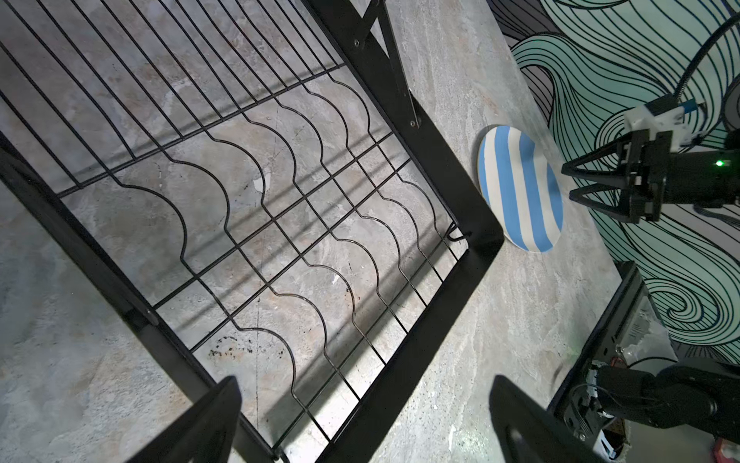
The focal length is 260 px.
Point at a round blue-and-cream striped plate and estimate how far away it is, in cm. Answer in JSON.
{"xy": [520, 190], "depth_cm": 42.6}
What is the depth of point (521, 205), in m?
0.417
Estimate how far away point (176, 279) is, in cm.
19.8
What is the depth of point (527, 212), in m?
0.421
